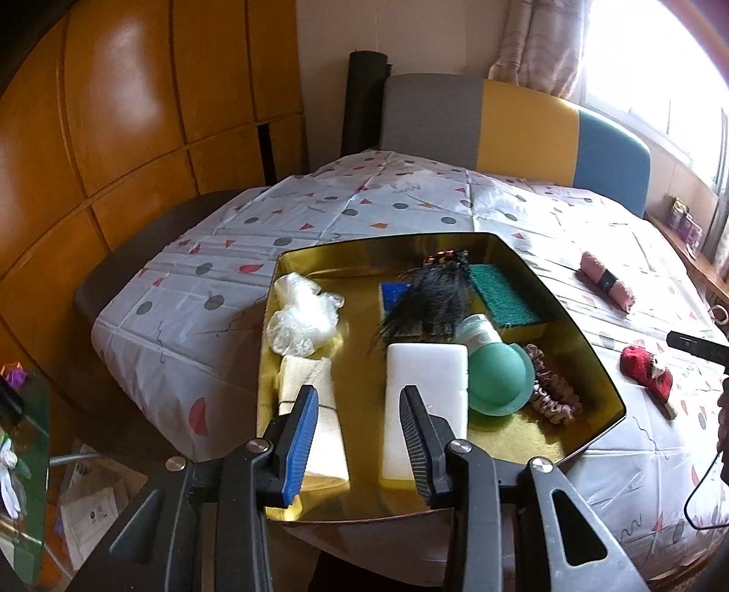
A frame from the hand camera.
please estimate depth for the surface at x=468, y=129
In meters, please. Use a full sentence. The z-distance from the camera to the surface at x=468, y=129 is 0.768 m.
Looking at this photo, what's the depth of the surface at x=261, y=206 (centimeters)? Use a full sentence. The depth of the surface at x=261, y=206 is 55.0 cm.
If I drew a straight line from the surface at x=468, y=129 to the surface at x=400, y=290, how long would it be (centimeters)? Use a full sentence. The actual distance between the surface at x=468, y=129 and the surface at x=400, y=290 is close to 88.2 cm.
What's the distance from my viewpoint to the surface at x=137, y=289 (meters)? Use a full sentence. Along the camera's viewing axis, the surface at x=137, y=289 is 0.370 m out.
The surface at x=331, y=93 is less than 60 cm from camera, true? No.
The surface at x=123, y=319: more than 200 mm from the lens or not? Yes.
